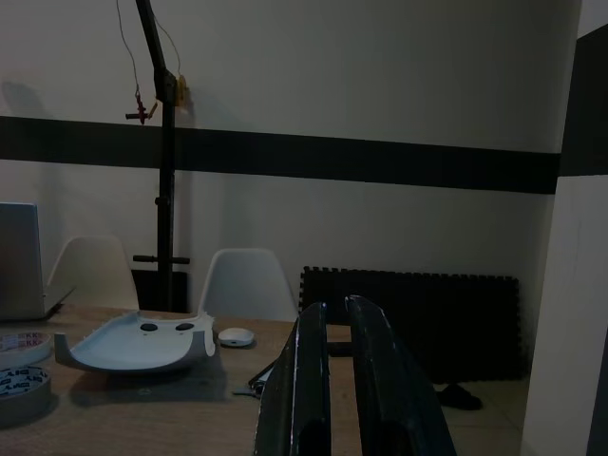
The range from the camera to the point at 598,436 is 58.5 cm.
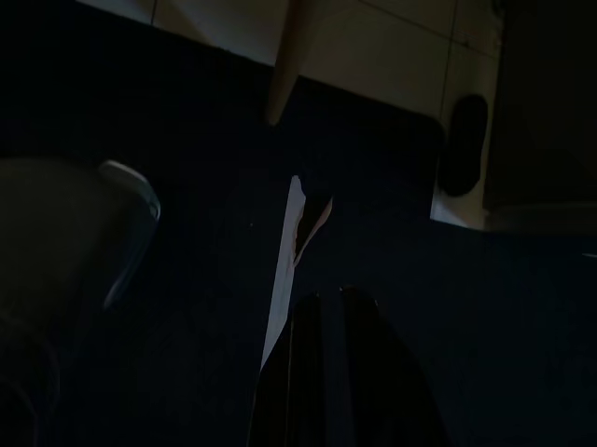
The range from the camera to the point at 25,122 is 51.0 cm.
